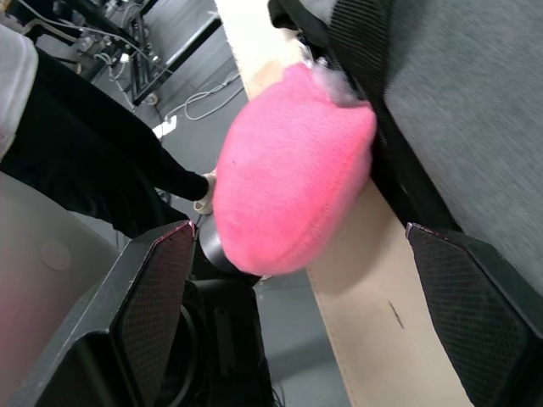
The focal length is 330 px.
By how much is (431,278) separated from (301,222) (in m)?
0.059

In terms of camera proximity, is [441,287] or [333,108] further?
[333,108]

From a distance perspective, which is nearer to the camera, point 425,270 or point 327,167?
point 425,270

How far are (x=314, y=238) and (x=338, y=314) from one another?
3.2cm

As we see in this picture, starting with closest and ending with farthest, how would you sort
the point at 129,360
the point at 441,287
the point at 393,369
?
the point at 129,360 → the point at 441,287 → the point at 393,369

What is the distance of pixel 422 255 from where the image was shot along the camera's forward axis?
96 mm

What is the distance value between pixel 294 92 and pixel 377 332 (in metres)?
0.108

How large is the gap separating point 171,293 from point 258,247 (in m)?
0.070

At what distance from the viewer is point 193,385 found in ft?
0.761

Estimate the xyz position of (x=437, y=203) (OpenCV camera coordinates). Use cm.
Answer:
(5.8, 0.1, 11.6)

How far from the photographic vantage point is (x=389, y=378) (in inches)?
4.69

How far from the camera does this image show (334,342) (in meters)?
0.138

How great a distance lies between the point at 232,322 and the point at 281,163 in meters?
0.189

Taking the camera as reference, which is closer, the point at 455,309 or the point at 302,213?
the point at 455,309

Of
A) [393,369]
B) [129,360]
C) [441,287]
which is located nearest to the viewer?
[129,360]

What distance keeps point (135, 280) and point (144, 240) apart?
18 mm

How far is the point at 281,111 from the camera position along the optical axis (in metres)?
0.152

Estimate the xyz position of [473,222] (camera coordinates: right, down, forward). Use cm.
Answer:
(6.4, 0.6, 10.5)

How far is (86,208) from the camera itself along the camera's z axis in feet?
2.691

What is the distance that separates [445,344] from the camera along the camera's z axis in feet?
0.273

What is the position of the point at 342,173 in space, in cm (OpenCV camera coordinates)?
(2.8, -1.1, 13.1)

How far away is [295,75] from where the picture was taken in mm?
156

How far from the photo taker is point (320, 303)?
0.140 metres
